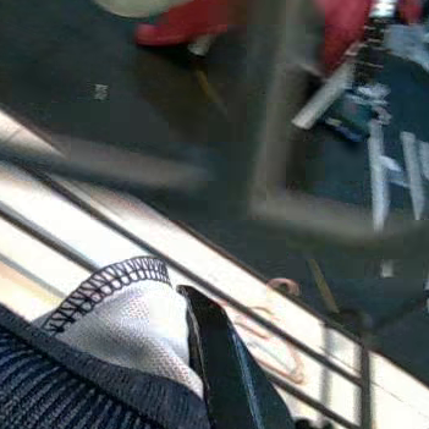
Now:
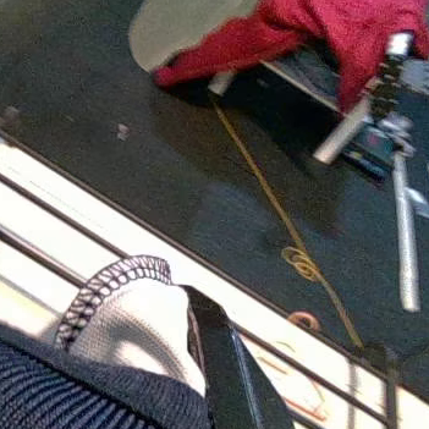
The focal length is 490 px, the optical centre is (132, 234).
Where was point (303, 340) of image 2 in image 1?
[282, 305]
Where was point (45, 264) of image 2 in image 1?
[23, 228]
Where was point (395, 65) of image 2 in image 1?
[379, 28]
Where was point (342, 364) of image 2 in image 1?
[319, 328]
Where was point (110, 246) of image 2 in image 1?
[91, 209]
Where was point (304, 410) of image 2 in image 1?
[281, 373]
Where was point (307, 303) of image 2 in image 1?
[286, 269]
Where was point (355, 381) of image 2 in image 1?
[330, 345]
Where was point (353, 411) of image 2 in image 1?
[328, 373]
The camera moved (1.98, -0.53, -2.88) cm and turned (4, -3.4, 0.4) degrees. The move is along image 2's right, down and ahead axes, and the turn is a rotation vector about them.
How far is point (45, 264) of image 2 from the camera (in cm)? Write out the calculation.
In image 1: (23, 228)
Lens distortion: small
Without the rotation = (23, 228) rotated by (-4, 3.4, -0.4) degrees = (53, 263)
Disparity in x = 53 - 45 = 8 px, too small to triangulate
Depth by eye ≈ 89.8 cm
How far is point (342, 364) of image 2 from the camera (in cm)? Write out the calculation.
In image 1: (319, 328)
Lens distortion: small
Without the rotation = (319, 328) rotated by (-4, 3.4, -0.4) degrees = (357, 365)
Disparity in x = 357 - 342 = 15 px
Pixels from centre = 357 - 132 = 225 px
Depth = (focal length × move right - pixels from centre × move ahead) / disparity = (490 × 1.98 - 225 × (-2.88)) / 15 = (970.2 - (-648)) / 15 = 1618.2 / 15 = 107.9 cm
